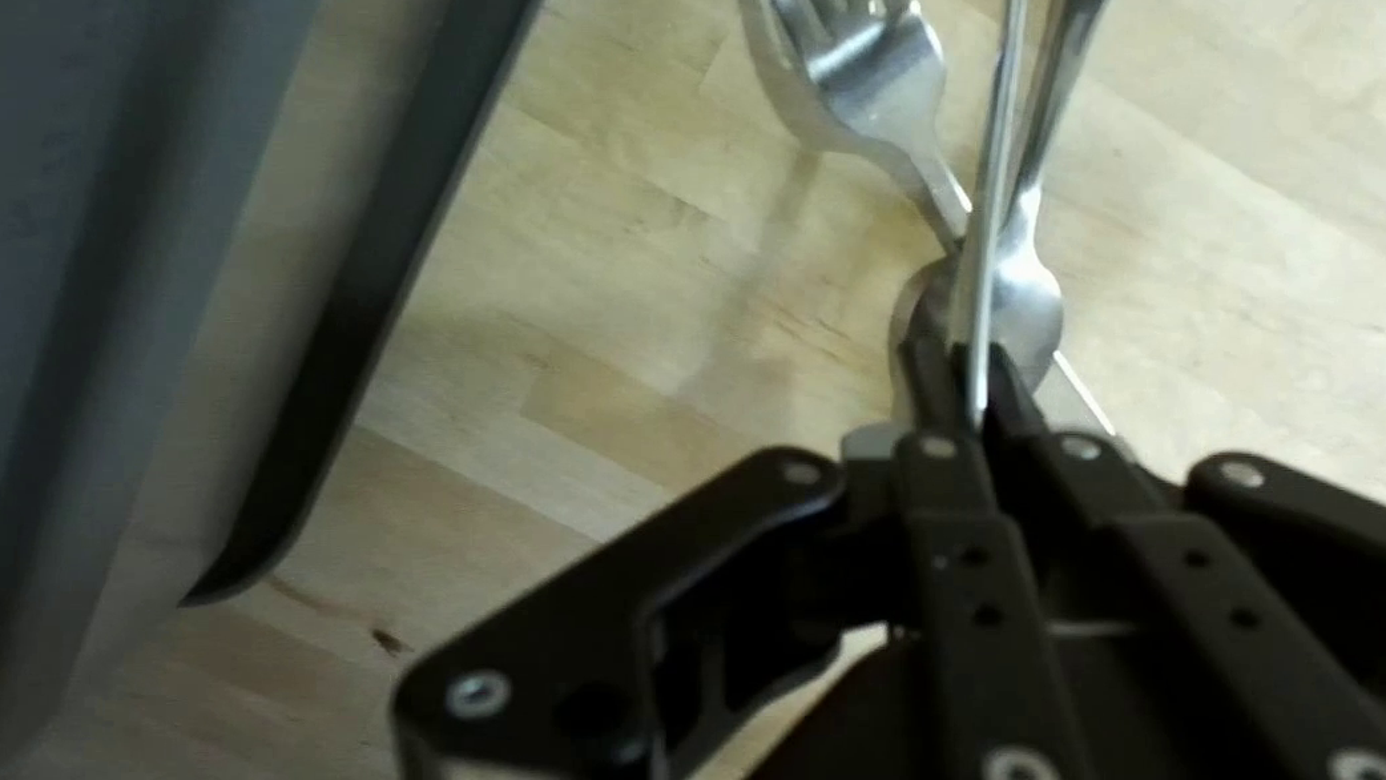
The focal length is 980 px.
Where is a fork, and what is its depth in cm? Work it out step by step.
Position in the image: (865, 52)
Endpoints: (810, 84), (921, 13)
Apparent size = √((921 − 810)² + (84 − 13)²) = 132 px
Actual size ≈ 2.7 cm
Distance from the camera = focal length × actual size / apparent size = 980 × 2.7 / 132 = 20.0 cm
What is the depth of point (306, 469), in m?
0.196
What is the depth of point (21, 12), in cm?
7.7
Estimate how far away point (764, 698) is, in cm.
11.6
